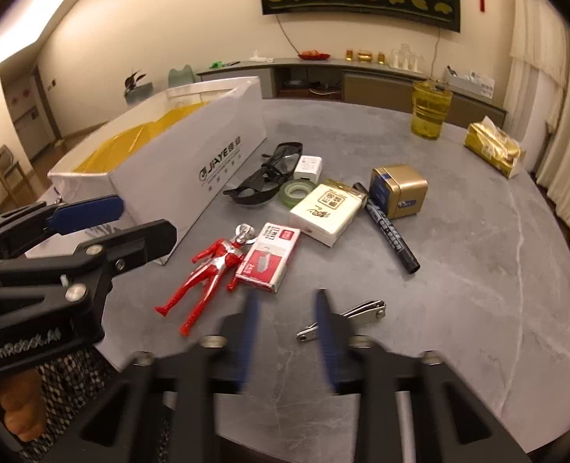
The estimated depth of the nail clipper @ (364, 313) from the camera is 7.2 in.
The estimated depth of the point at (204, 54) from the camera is 65.5 in.
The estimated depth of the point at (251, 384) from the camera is 6.2 in.
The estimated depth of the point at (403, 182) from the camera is 9.2 in.
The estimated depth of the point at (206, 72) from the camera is 59.3 in.
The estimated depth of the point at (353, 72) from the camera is 49.0 in.
